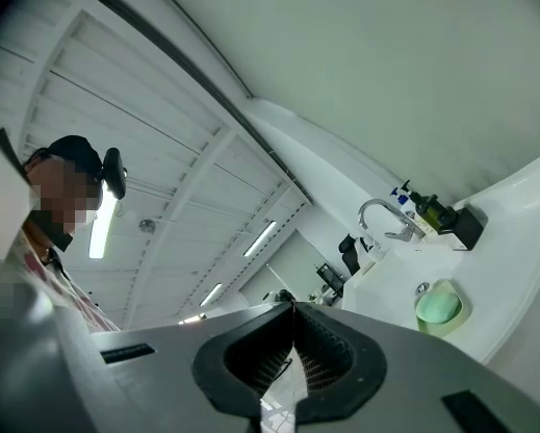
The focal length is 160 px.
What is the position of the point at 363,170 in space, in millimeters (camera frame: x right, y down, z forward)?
(533, -276, 793)

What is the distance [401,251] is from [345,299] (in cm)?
34.7

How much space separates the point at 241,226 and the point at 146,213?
2.004m

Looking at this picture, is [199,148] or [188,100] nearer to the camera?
[188,100]

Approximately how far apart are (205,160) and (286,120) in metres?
1.109

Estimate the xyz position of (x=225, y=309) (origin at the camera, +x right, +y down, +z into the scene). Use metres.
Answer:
(-1.580, 3.106, 4.769)

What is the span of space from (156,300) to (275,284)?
320.6cm

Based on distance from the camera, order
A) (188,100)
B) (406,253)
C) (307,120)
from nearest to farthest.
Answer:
(406,253) < (307,120) < (188,100)

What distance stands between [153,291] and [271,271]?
3.138 meters

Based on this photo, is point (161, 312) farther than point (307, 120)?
Yes

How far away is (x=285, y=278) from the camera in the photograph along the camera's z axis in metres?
4.428

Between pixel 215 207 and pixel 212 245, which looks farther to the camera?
pixel 212 245

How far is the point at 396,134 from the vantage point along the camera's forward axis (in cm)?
47.8

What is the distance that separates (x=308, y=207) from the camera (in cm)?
446.3

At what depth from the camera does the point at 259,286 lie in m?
4.724

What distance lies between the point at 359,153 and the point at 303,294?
4.306m

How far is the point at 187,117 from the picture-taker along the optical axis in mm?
1445

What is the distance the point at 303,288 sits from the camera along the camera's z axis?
13.746 ft

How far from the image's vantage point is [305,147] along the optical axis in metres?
1.013

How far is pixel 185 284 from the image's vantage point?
3507mm

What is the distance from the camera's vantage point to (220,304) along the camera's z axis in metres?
4.888

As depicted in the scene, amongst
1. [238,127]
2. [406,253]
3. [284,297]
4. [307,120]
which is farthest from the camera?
[284,297]

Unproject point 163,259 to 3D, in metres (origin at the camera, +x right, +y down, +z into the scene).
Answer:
(-1.924, 0.744, 2.540)
